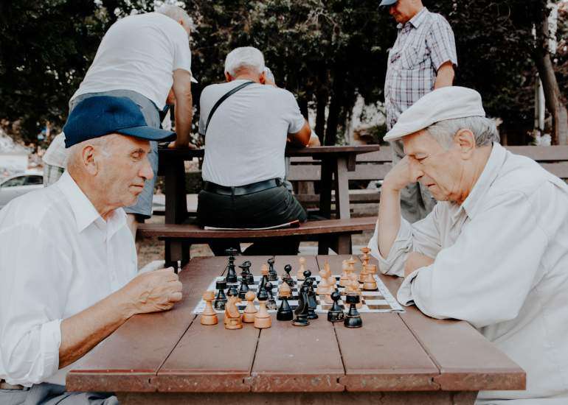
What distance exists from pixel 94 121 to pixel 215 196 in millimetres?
2111

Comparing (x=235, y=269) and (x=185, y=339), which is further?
(x=235, y=269)

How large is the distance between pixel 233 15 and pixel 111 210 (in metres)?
12.2

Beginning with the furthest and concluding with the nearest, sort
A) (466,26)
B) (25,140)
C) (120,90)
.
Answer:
(25,140) → (466,26) → (120,90)

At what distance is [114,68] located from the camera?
4059mm

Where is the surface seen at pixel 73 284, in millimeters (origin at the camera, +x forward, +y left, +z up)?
(2021, 770, -301)

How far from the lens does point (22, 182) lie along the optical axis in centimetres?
1778

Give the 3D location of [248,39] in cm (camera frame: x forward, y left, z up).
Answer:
(1326, 84, 392)

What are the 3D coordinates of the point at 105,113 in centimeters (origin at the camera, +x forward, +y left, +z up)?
(214, 69, 35)

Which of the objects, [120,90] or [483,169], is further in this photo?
[120,90]

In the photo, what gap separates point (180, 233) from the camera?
4219 mm

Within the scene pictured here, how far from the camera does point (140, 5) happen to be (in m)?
11.4

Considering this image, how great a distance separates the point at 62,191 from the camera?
2113mm

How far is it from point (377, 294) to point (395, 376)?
0.81 meters

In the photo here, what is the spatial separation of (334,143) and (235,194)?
1302cm

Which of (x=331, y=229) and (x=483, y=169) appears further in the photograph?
(x=331, y=229)

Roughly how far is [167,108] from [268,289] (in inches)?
107

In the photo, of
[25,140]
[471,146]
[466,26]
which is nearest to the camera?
[471,146]

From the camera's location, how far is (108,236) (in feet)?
7.39

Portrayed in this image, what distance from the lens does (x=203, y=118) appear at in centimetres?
443

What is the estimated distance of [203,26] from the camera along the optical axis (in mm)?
13945

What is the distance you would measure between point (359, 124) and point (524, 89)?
21.9 feet

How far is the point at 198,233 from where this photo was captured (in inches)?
165
